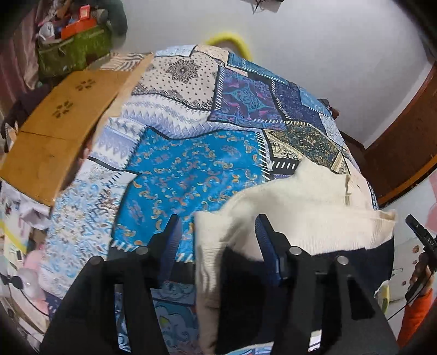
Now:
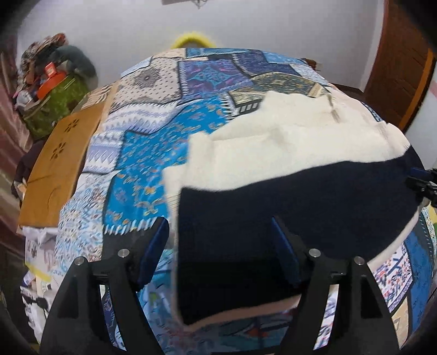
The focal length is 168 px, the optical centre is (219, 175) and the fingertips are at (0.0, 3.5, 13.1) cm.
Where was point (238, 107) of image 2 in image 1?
[273, 161]
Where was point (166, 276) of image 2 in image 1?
[182, 309]
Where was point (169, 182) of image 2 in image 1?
[203, 229]
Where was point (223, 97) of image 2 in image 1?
[260, 140]
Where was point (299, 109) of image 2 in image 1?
[324, 187]
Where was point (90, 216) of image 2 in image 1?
[97, 223]
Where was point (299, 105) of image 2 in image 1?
[325, 183]
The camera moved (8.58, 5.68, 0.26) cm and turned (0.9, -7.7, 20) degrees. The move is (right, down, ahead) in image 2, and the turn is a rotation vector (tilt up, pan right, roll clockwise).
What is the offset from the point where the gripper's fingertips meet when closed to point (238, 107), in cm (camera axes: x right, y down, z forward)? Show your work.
In image 1: (273, 161)
Lens distortion: small
With the camera's turn undone = (273, 161) rotated by (-0.9, 7.7, -20) degrees = (290, 140)
Parallax in x = 290 - 238 = 52 px
Pixels from centre = 290 - 219 = 71 px
Depth = (focal length * move right - pixels from centre * move ahead) / parallax = (168 * 8.58 - 71 * 0.26) / 52 = (1441.44 - 18.46) / 52 = 1422.98 / 52 = 27.4 cm
Right of the camera: about 3.2 cm
Down from the camera: about -11.9 cm
Offset = (right, down, depth) - fingertips = (3.2, -11.9, 27.4) - (0.0, 3.5, 13.1) = (3.2, -15.4, 14.3) cm
If I closed now, would that point be between the fingertips? no
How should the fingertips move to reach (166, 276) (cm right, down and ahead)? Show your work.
In image 1: (182, 309)
Lens distortion: too large to triangulate
Depth by eye: about 14.4 cm
Right of the camera: about -5.5 cm
Down from the camera: about 10.3 cm
Offset = (right, down, depth) - fingertips = (-5.5, 10.3, 14.4) - (0.0, 3.5, 13.1) = (-5.5, 6.8, 1.3) cm
If I closed now, would that point be between the fingertips? no
